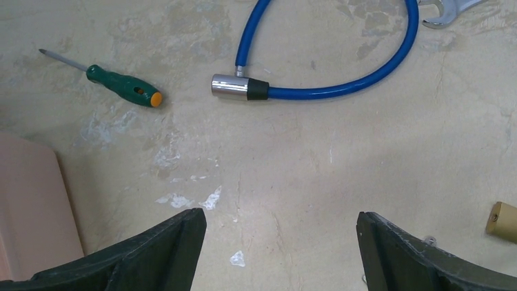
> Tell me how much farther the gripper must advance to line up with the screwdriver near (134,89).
19.2 cm
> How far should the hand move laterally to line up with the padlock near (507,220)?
23.3 cm right
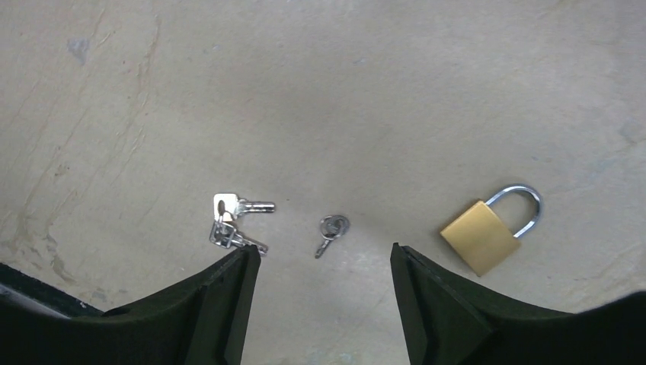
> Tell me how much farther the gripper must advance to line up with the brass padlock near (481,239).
2.6 cm
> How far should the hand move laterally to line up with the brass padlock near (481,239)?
9.0 cm right
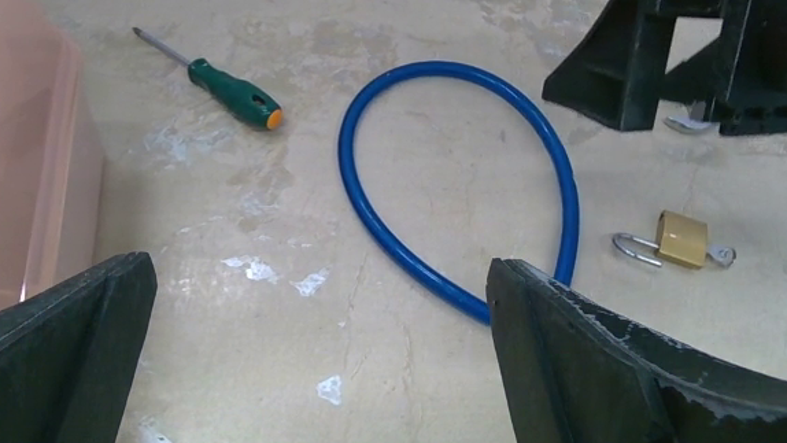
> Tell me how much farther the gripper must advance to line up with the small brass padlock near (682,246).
15.6 cm
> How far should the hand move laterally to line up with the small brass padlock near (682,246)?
24.3 cm right
